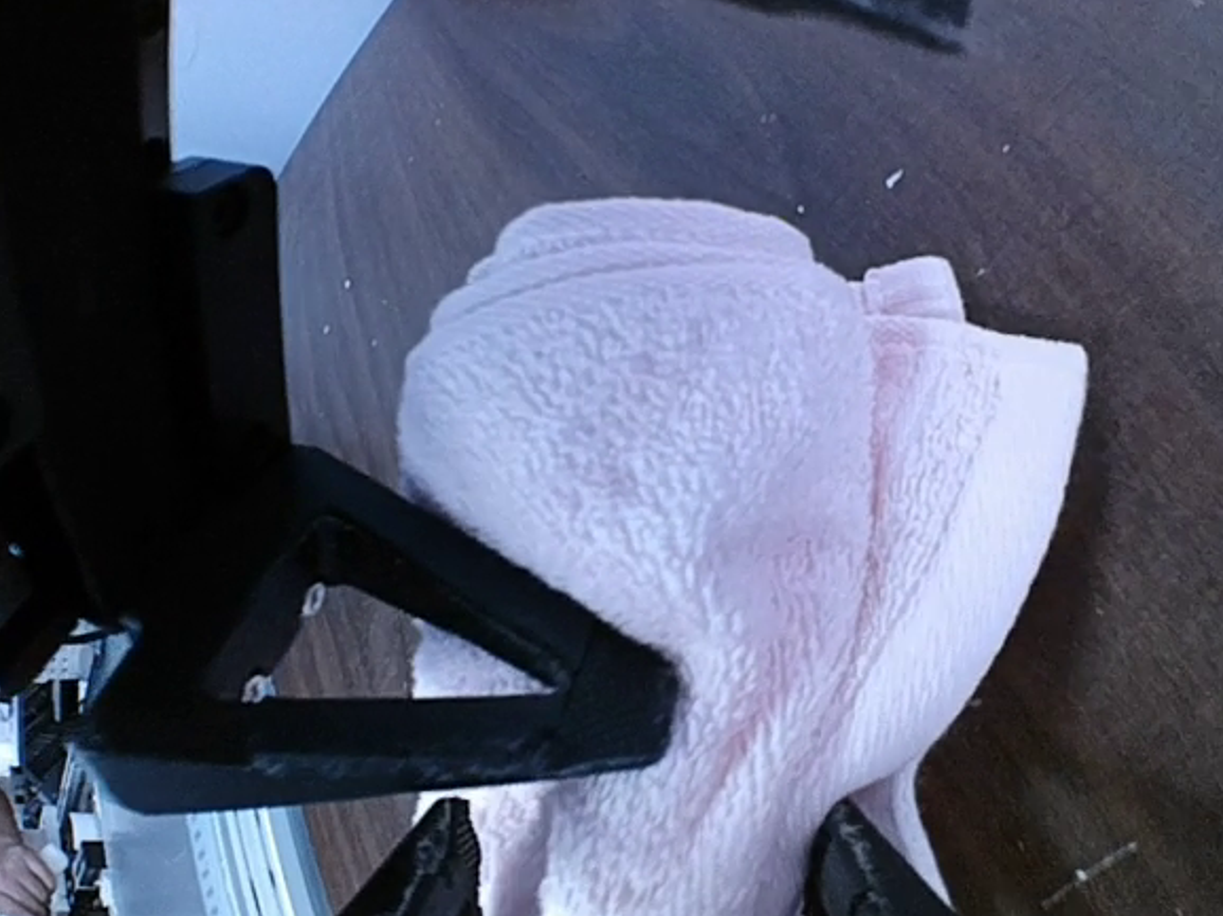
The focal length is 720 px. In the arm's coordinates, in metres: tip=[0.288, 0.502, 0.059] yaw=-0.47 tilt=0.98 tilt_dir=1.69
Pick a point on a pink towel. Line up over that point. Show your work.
Pink towel: pixel (703, 432)
Where the gripper would land: (639, 832)
Error right in the picture ≈ 0.020 m
Error up in the picture ≈ 0.053 m
Picture right, in the arm's axes = (cos(yaw), sin(yaw)) = (cos(-0.47), sin(-0.47)) = (0.892, -0.453)
Picture up, in the arm's axes = (-sin(yaw), cos(yaw)) = (0.453, 0.892)
Move = error right × picture right + error up × picture up = 0.020 × (0.892, -0.453) + 0.053 × (0.453, 0.892) = (0.042, 0.038) m
Goal = tip + move = (0.288, 0.502) + (0.042, 0.038) = (0.330, 0.540) m
Length of the move = √(0.042² + 0.038²) = 0.057 m
Lined up already (within 0.02 m)? 0.057 ≥ 0.02, so no
